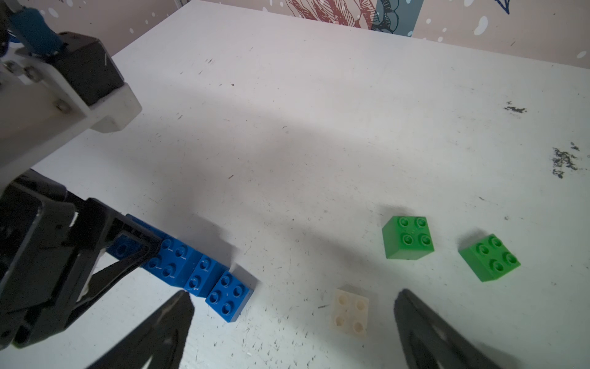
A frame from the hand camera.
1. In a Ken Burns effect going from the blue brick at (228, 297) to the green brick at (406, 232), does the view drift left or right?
right
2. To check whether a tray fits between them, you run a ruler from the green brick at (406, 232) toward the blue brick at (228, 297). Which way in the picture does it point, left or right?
left
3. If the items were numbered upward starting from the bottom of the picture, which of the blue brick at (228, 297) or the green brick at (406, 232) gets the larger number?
the green brick
